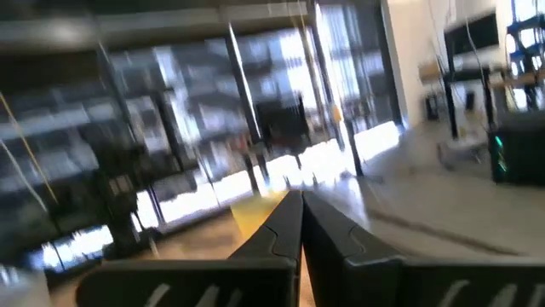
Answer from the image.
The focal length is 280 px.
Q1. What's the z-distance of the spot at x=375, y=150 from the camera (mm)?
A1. 4430 mm or so.

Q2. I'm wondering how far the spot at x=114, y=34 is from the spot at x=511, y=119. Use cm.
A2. Around 388.6 cm, point to point.

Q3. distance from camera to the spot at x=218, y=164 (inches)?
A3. 138.0 in from the camera.

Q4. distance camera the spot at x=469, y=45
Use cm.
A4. It's roughly 300.5 cm from the lens.

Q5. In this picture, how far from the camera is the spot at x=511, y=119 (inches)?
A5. Its depth is about 92.1 in.

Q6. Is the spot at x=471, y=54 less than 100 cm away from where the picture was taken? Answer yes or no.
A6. no

